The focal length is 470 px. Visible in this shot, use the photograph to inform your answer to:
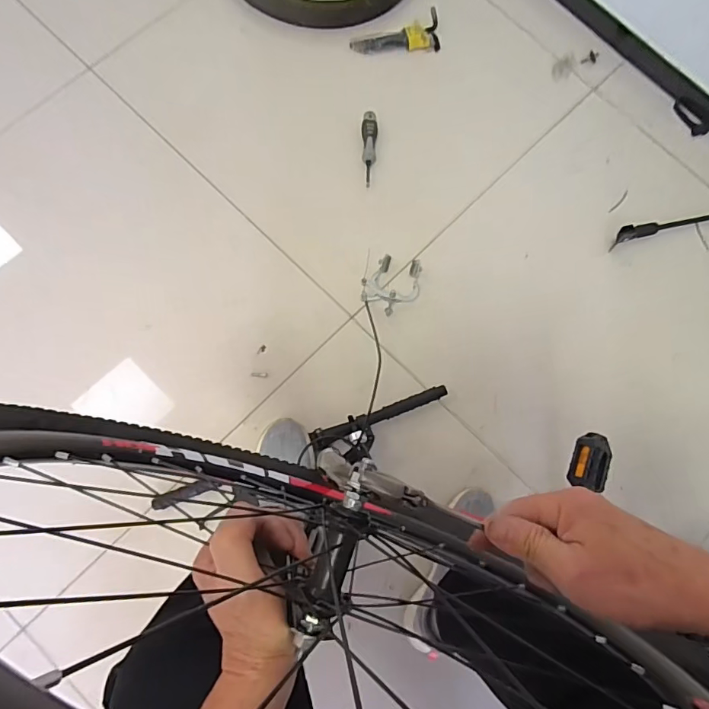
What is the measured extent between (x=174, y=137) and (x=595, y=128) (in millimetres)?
901

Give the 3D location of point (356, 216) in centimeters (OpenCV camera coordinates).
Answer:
(0.9, -28.5, 100.9)

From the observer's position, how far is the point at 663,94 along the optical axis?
105.1 centimetres

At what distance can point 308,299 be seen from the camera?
3.142 feet

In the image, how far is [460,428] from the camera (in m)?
0.90

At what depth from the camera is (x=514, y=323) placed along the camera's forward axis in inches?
37.27

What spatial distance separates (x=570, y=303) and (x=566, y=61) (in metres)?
0.56

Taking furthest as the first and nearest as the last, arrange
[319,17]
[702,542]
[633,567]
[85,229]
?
[319,17]
[85,229]
[702,542]
[633,567]

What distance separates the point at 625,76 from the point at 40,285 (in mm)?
1413

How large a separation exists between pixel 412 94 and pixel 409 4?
0.21 m

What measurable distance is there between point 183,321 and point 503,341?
63.7 cm

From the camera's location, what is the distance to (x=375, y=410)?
0.87 meters

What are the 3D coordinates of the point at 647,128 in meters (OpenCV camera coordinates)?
(0.651, -0.496, 1.033)

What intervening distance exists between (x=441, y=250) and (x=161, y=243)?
22.35 inches

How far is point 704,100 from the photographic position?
1.01m

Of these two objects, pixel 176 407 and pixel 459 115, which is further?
pixel 459 115

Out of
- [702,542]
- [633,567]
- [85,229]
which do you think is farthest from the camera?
[85,229]

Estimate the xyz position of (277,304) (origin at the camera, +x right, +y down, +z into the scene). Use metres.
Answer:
(-0.150, -0.096, 0.956)

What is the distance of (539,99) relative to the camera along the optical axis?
3.449ft

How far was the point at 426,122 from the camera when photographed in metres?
1.04

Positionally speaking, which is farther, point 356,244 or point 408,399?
point 356,244

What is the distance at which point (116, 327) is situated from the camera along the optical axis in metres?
0.92

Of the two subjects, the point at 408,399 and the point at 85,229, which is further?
the point at 85,229
